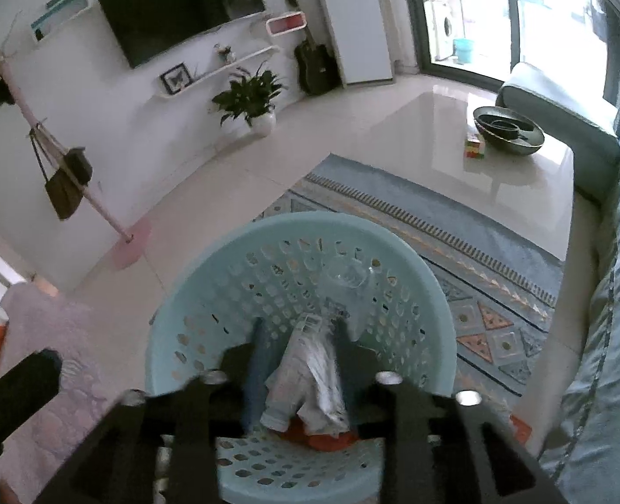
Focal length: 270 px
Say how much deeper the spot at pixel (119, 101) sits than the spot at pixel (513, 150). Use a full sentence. Behind the spot at pixel (513, 150), at a greater camera distance, sits the spot at pixel (119, 101), by 54.3 centimetres.
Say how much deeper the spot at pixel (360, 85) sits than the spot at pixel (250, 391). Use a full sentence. Behind the spot at pixel (250, 391), at a greater camera distance, sits the spot at pixel (360, 85), by 199.5 centimetres.
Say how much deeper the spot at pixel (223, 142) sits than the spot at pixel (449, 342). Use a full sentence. Behind the spot at pixel (449, 342), at a greater camera distance, sits the spot at pixel (223, 142), by 164.9 centimetres.
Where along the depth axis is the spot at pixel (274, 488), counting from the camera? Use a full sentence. The camera is separated from the spot at pixel (274, 488) by 13.6 centimetres.
